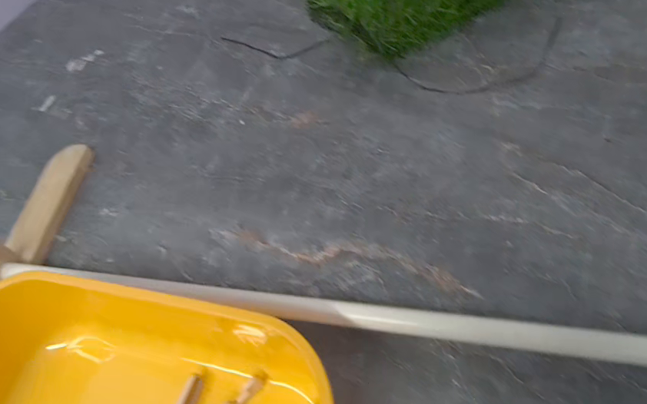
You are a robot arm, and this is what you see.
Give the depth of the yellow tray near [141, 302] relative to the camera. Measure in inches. 11.7 inches.
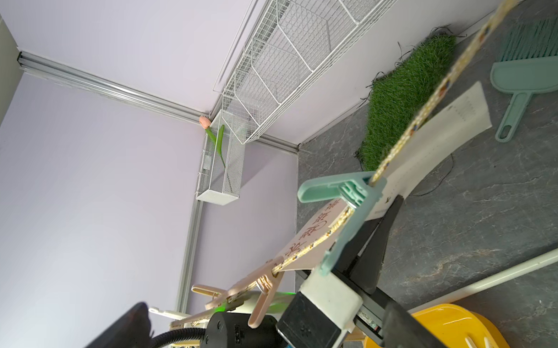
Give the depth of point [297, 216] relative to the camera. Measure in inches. 36.3 inches.
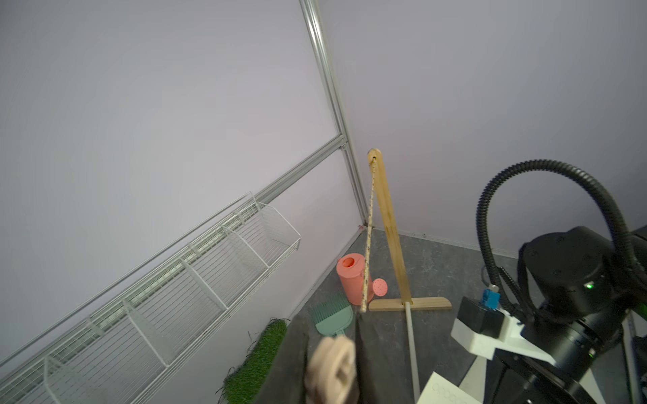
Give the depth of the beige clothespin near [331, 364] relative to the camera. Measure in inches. 2.5 inches.
